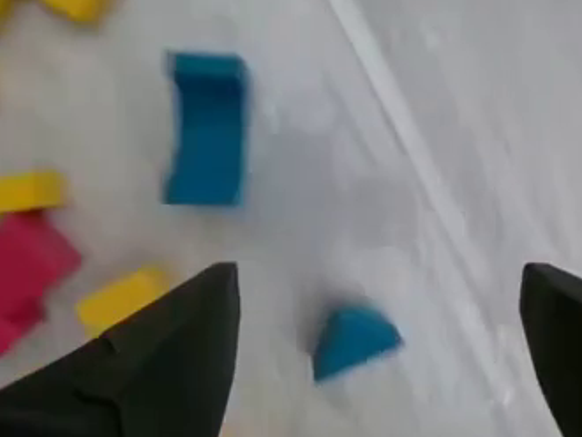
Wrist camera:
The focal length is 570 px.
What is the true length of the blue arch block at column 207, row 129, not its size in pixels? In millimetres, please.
A ruler laid along the blue arch block at column 207, row 129 would read about 60mm.
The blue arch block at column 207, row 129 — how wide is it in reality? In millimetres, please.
A grasp on the blue arch block at column 207, row 129 requires a jaw opening of about 29mm.
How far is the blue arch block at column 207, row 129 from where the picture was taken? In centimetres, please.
The blue arch block at column 207, row 129 is at a depth of 24.5cm.
